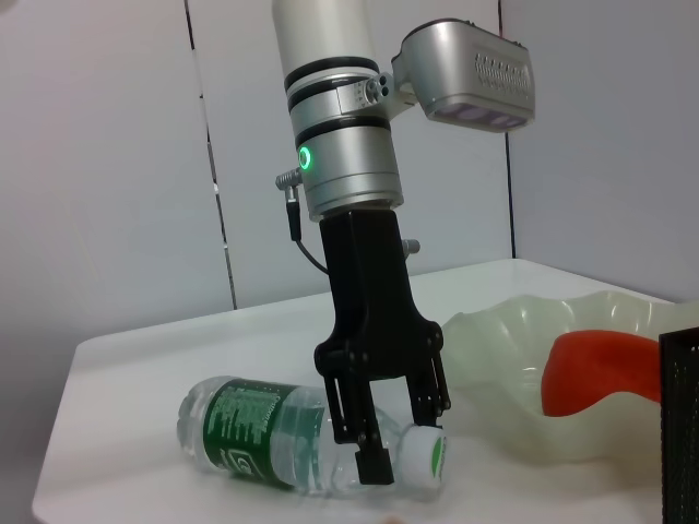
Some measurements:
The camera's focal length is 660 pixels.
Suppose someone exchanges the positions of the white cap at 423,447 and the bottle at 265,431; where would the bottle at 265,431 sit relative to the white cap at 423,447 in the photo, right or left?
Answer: right
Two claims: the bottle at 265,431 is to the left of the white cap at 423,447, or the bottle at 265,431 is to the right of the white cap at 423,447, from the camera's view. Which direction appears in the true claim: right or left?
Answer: left
